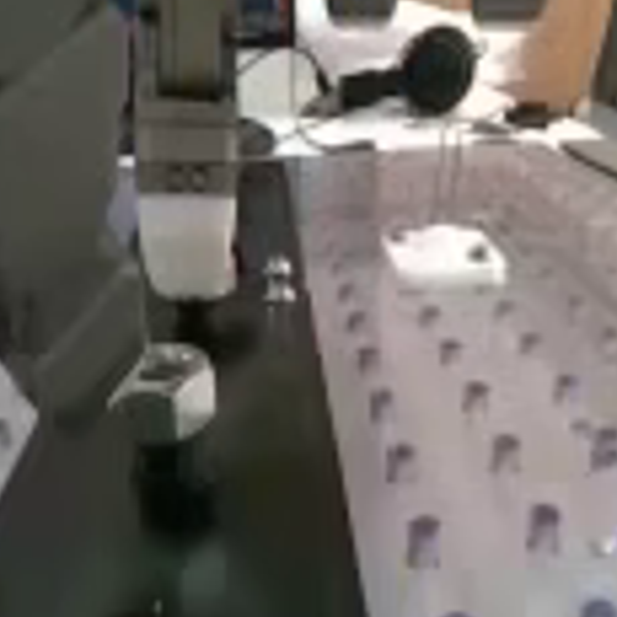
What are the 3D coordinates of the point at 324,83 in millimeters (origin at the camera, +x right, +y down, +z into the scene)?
(26, -272, 1168)

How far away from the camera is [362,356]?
0.706 feet

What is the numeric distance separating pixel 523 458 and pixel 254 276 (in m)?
0.116

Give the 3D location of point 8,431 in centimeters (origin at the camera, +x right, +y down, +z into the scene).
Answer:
(-7.6, 2.3, 18.8)

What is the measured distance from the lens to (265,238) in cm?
29.4

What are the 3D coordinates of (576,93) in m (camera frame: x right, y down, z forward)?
(1.008, -0.609, 2.720)

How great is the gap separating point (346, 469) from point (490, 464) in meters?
0.032

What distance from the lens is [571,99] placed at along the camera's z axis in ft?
8.920

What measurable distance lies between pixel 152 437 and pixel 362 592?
0.049 meters

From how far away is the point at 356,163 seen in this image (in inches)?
17.77

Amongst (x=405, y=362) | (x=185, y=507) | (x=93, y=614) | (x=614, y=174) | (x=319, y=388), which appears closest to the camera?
(x=93, y=614)

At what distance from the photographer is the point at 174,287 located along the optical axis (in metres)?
0.214

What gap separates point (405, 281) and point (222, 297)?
0.067 metres

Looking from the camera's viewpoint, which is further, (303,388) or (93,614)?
(303,388)

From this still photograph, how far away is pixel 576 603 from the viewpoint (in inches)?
5.01

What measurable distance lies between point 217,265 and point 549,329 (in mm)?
102

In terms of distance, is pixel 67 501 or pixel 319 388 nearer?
pixel 67 501

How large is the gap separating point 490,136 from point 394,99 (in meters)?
0.236

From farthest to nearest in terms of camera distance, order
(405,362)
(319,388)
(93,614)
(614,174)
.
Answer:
(614,174), (405,362), (319,388), (93,614)

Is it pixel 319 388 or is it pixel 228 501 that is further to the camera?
pixel 319 388

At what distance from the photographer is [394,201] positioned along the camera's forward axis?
36.8 centimetres

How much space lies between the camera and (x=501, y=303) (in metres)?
0.247

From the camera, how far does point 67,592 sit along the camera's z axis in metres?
0.125
